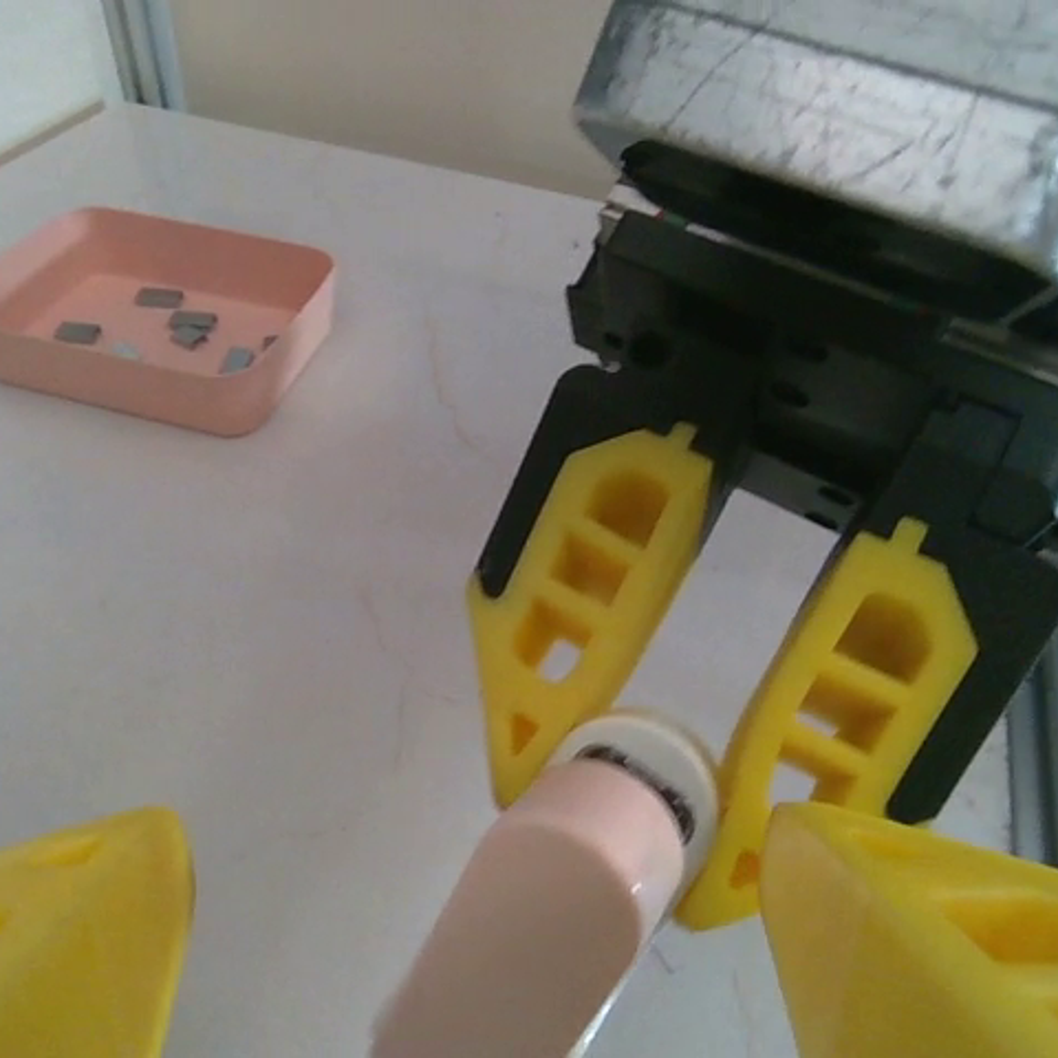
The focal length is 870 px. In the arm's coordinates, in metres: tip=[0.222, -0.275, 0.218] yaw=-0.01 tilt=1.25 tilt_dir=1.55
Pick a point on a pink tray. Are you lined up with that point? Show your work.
Pink tray: at (265, 364)
Going straight down, the gripper lands at: (473, 907)
Gap right in the image ≈ -0.098 m
Gap up in the image ≈ 0.324 m
Image right, in the arm's axes = (cos(yaw), sin(yaw)) = (cos(-0.01), sin(-0.01)) = (1.000, -0.010)
Image up, in the arm's axes = (-sin(yaw), cos(yaw)) = (0.010, 1.000)
Move = gap right * image right + gap up * image up = -0.098 * (1.000, -0.010) + 0.324 * (0.010, 1.000) = (-0.095, 0.325) m
Target = tip + move = (0.222, -0.275) + (-0.095, 0.325) = (0.127, 0.050) m
Length of the move = sqrt((-0.095)^2 + 0.325^2) = 0.339 m
Lined up (within 0.02 m)? 0.339 >= 0.02, so no
